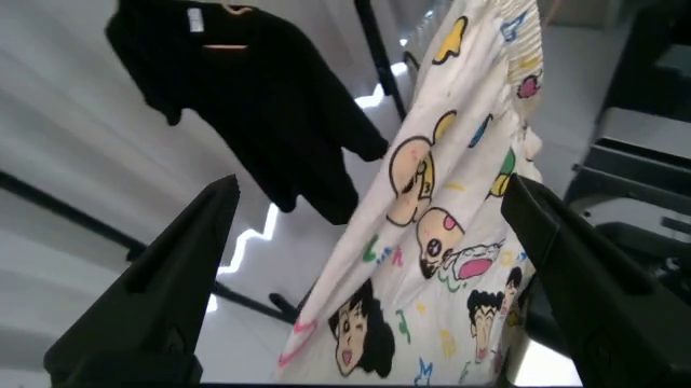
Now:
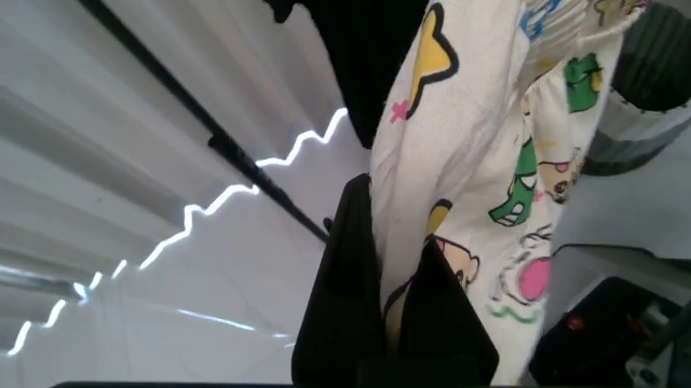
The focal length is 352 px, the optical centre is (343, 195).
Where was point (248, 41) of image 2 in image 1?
[145, 153]
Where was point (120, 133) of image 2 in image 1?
[26, 278]
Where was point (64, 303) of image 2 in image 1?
out of view
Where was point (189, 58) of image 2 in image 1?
[88, 184]
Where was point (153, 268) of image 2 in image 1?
out of view
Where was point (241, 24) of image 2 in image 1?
[133, 140]
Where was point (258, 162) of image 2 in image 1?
hidden
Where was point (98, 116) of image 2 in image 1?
out of view
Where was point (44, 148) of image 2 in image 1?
out of view
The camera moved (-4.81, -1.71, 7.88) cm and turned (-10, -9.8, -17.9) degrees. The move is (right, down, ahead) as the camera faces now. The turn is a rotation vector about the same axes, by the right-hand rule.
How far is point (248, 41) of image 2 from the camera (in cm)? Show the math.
In image 1: (145, 153)
Lens distortion: small
With the camera's turn undone = (145, 153) rotated by (10, 9.8, 17.9) degrees = (240, 46)
Shift in x = 240 - 248 = -8 px, too small to triangulate
Depth by eye ≈ 99.3 cm
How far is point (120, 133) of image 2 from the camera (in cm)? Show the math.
In image 1: (26, 278)
Lens distortion: small
With the camera's turn undone = (26, 278) rotated by (10, 9.8, 17.9) degrees = (122, 130)
Shift in y = 130 - 133 = -3 px, too small to triangulate
Depth by eye ≈ 99.1 cm
